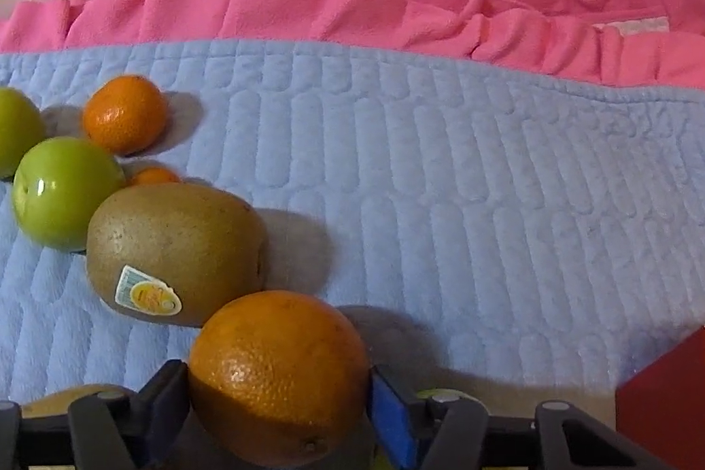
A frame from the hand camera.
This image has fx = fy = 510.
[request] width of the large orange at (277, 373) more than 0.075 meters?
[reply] no
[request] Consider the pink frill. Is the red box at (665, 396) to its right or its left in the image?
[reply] right
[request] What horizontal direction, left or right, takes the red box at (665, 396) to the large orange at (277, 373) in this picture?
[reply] left
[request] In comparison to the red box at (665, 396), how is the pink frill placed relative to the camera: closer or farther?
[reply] farther
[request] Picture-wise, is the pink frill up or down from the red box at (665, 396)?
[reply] up
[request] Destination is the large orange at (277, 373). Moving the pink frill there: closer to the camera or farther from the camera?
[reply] closer
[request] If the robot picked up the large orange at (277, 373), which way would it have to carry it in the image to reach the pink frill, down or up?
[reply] up
